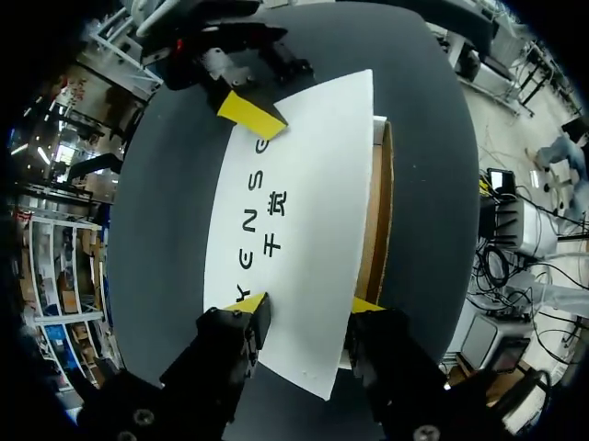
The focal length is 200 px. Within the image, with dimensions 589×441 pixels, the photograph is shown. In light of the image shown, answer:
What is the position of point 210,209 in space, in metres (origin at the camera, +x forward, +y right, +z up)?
(0.216, -0.112, 0.022)

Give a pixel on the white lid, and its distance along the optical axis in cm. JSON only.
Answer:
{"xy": [295, 210], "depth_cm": 11.1}

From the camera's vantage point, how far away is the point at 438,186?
15.2cm

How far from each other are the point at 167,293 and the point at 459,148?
42.8cm

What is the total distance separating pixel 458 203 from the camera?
0.144 metres

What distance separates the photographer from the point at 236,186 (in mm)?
148

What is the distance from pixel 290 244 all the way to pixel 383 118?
133mm

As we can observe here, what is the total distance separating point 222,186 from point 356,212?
126 mm

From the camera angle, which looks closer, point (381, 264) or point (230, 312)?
point (230, 312)

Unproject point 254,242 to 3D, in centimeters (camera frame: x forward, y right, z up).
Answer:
(13.0, -3.3, -1.0)

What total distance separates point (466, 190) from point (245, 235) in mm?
212

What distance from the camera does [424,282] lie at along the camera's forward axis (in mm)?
147

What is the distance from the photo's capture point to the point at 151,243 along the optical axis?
0.249 metres

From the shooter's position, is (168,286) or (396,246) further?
(168,286)

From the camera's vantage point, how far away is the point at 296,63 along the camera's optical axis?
0.110m

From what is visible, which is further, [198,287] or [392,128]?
[198,287]

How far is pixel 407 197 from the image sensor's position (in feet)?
0.523

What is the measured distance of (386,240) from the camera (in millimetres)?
149
